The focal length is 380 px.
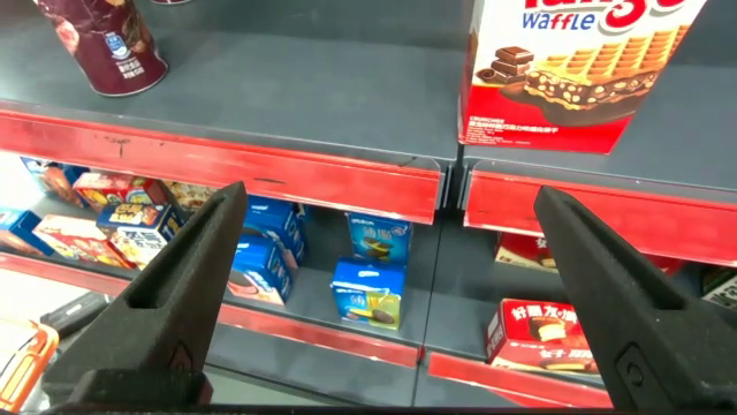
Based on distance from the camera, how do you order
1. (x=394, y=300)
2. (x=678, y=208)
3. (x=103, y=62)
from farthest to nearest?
(x=394, y=300) > (x=103, y=62) > (x=678, y=208)

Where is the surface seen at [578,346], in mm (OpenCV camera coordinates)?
(274, 180, 483)

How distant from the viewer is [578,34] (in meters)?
0.188

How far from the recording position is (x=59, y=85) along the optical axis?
1.146 feet

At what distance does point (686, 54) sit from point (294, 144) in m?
0.327

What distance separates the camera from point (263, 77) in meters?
0.332

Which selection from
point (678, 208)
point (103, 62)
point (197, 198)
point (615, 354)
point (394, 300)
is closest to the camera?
point (615, 354)

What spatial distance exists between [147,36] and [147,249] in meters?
0.394

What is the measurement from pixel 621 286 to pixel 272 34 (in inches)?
15.12

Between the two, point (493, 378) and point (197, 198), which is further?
point (197, 198)

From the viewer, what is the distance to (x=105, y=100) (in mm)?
327

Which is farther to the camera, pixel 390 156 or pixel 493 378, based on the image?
pixel 493 378

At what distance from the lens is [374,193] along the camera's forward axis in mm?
272

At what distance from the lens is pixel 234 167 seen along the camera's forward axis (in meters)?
0.293

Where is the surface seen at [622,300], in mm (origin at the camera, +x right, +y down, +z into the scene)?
(54, 20, 79)

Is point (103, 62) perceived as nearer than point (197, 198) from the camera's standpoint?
Yes

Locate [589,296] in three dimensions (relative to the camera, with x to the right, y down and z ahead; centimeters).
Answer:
(5.5, 2.2, 9.2)

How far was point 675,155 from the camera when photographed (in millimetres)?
241

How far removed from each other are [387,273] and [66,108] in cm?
39.7

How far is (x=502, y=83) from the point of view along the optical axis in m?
0.218

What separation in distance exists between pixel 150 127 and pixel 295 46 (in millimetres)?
150

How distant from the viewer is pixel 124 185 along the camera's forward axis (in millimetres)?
670

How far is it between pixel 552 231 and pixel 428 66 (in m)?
0.250
